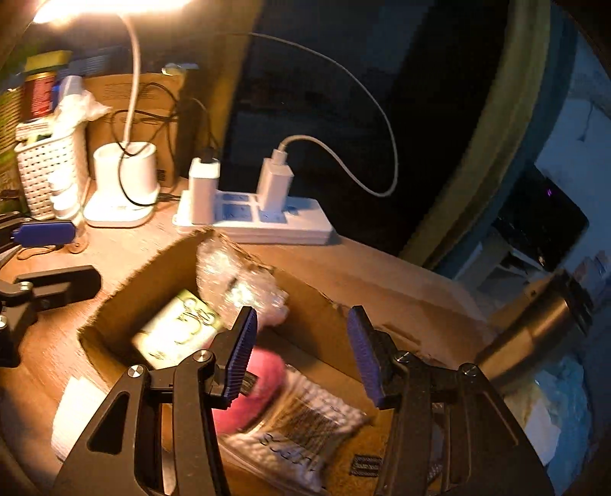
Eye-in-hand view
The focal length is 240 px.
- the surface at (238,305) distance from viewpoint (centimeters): 14
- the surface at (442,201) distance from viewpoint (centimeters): 63
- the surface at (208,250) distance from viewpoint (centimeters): 15
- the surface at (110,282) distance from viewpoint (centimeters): 17
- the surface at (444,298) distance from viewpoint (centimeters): 30
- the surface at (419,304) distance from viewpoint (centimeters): 27
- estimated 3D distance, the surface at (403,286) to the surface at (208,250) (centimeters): 25
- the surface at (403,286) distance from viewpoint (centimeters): 29
